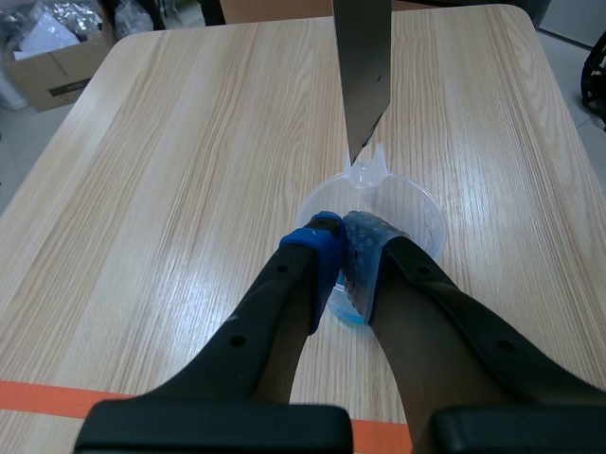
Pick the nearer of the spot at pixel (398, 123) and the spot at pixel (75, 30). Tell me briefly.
Should be the spot at pixel (398, 123).
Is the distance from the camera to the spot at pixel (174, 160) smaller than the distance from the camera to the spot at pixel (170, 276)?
Nope
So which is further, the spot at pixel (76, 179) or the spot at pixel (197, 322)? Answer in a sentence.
The spot at pixel (76, 179) is more distant.
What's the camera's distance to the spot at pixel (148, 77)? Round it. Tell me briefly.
Roughly 52cm from the viewpoint.
